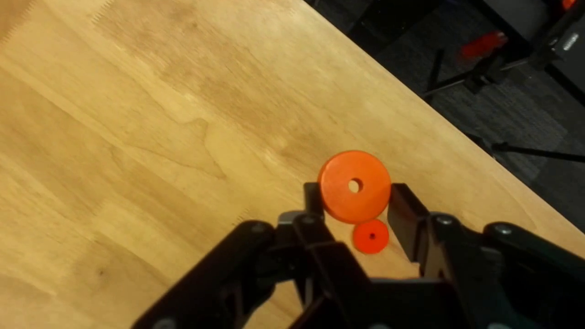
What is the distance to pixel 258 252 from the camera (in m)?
0.107

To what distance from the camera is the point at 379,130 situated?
34.9cm

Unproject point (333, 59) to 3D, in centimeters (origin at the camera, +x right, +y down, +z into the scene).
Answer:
(4.0, -10.8, 33.9)

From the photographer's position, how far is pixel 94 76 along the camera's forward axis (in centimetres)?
31.4

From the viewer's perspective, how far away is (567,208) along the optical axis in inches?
48.81

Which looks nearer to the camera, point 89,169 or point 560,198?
point 89,169

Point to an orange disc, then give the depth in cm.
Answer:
(353, 201), 16.0 cm

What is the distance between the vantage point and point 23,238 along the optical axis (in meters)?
0.316

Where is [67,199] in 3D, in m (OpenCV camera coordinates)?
(-0.214, 0.031, 0.318)

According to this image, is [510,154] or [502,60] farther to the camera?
[510,154]

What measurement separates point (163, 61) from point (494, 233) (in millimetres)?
307

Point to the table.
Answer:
[173, 91]

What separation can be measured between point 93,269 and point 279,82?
257mm

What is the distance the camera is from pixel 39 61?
30.8 cm

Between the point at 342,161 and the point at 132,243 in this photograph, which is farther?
the point at 132,243

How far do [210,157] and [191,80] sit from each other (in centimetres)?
7.7

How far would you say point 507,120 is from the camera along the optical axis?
3.899 ft

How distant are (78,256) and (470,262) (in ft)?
1.144

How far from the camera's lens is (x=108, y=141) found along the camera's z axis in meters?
0.319
